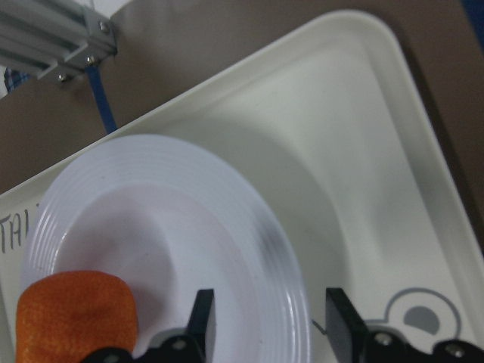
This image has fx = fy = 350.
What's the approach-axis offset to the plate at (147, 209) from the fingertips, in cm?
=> Approx. 9.2 centimeters
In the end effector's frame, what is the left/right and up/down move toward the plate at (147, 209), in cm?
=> 8.0 centimeters to the left / 2.8 centimeters up
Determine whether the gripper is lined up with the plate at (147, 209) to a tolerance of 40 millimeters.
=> No
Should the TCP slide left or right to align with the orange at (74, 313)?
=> Left
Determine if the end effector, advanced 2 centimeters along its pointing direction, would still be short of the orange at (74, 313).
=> Yes
